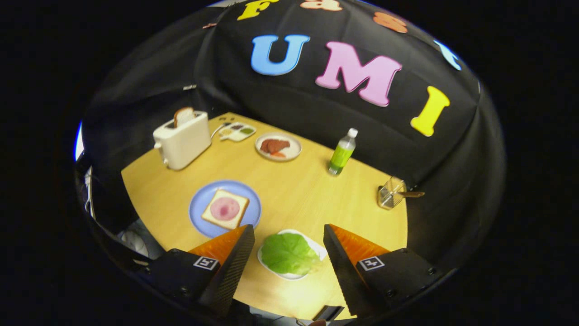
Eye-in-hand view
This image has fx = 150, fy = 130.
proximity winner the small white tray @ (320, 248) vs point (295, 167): the small white tray @ (320, 248)
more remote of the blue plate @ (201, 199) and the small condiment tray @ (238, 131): the small condiment tray
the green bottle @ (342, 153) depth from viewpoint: 48 centimetres
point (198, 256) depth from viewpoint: 6 centimetres
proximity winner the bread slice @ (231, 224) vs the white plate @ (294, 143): the bread slice
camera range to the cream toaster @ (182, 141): 39 centimetres
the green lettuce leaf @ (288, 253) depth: 28 centimetres
